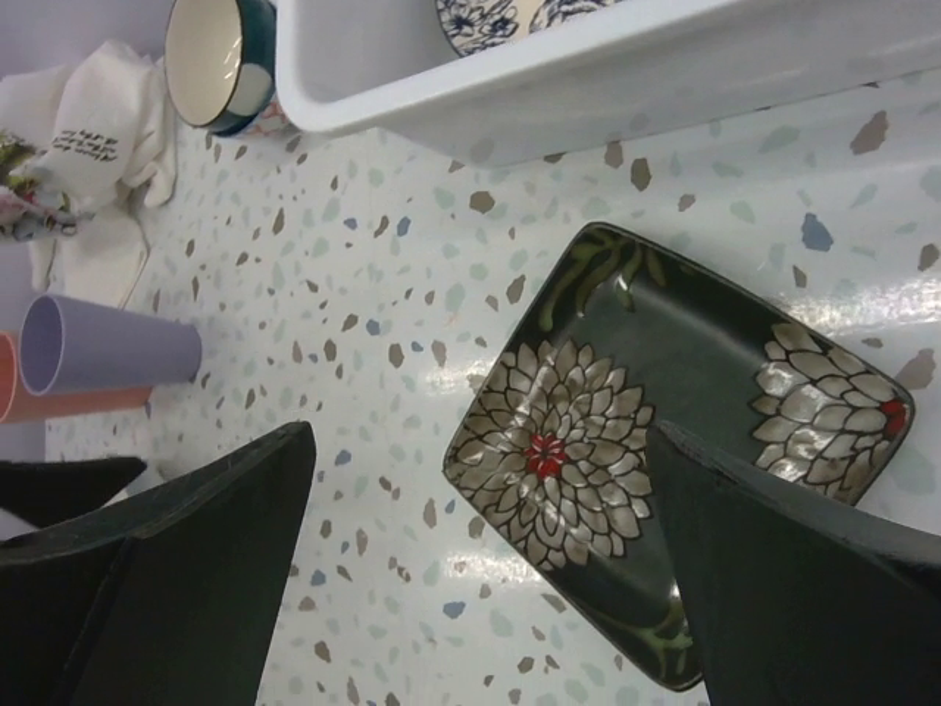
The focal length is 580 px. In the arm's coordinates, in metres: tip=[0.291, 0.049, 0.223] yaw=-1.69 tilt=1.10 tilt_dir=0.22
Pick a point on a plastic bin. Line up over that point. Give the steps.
Plastic bin: pixel (641, 66)
Going straight down, the gripper lands at: (684, 431)
Gap right in the image ~ 0.015 m (measured parallel to the ground, though from here the point appears left of the landing spot)
Gap up in the image ~ 0.154 m
Image right, in the arm's axes = (cos(yaw), sin(yaw)) = (cos(-1.69), sin(-1.69)) = (-0.119, -0.993)
Image up, in the arm's axes = (-sin(yaw), cos(yaw)) = (0.993, -0.119)
Move = gap right * image right + gap up * image up = 0.015 * (-0.119, -0.993) + 0.154 * (0.993, -0.119) = (0.151, -0.033) m
New position = tip + move = (0.291, 0.049) + (0.151, -0.033) = (0.442, 0.016) m
Length of the move = sqrt(0.151**2 + (-0.033)**2) = 0.155 m
Already lined up (within 0.02 m)? 0.155 >= 0.02, so no
